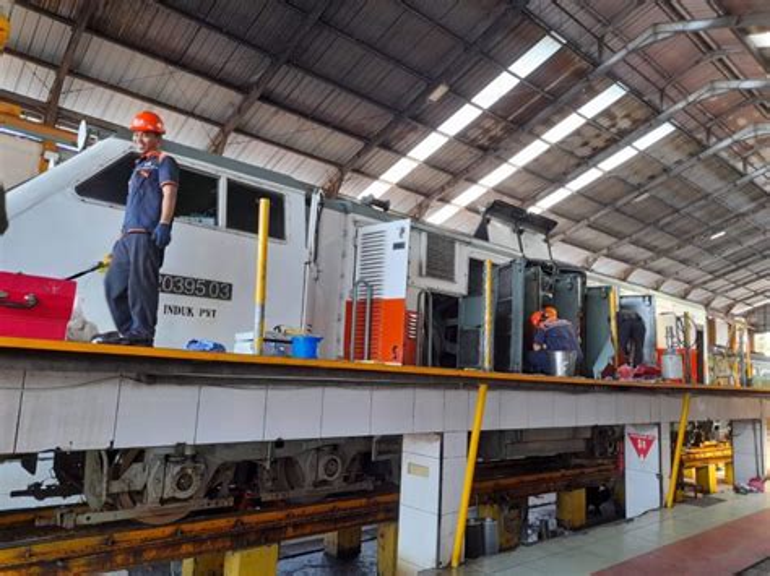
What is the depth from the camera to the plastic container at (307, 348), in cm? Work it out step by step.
Edges: (290, 345), (320, 345)
Actual size parallel to the image plane ≈ 18.3 cm
Size in pixels = 320 - 290 = 30 px
Focal length ≈ 550 px
Distance = focal length * actual size / size in pixels = 550 * 18.3 / 30 = 335.5 cm
